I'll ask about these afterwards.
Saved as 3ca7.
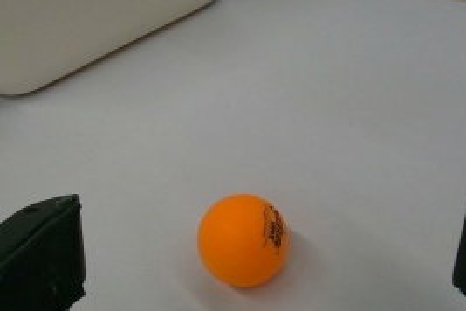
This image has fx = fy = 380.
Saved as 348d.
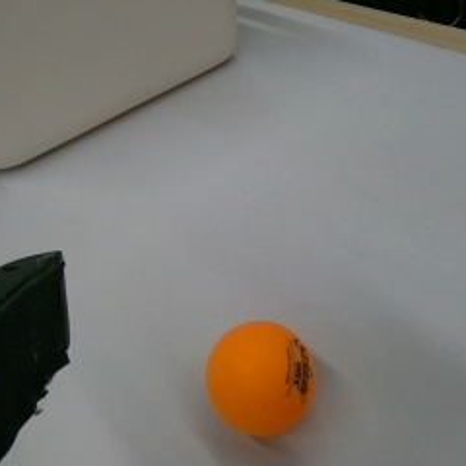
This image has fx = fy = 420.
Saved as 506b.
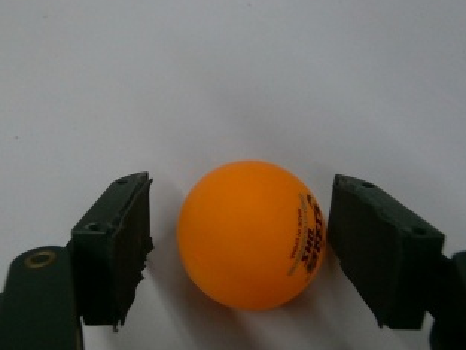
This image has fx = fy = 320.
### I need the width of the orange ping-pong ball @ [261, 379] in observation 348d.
Roughly 3.8 cm

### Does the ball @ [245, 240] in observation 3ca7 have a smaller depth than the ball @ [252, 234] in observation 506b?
Nope

